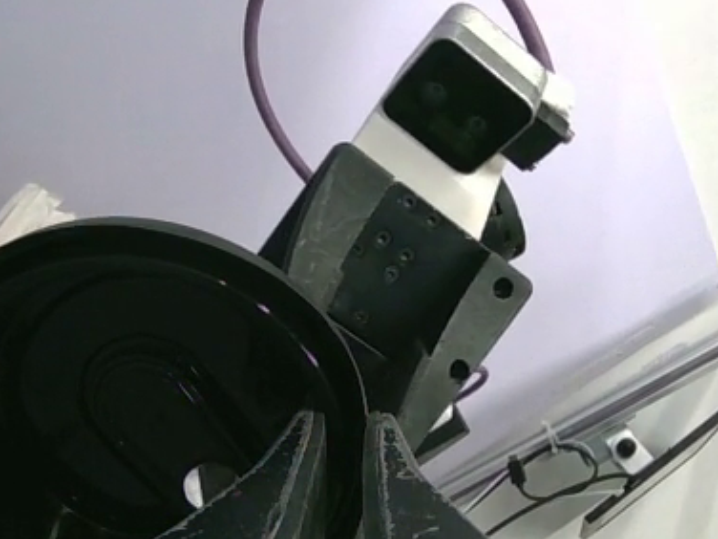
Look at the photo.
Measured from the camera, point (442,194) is 26.0 cm away.
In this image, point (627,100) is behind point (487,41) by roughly 61.9 cm.
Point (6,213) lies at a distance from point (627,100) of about 67.2 cm.
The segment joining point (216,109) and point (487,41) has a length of 61.1 cm.
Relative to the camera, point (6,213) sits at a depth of 72.2 cm.
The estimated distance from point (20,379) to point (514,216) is 23.8 cm.
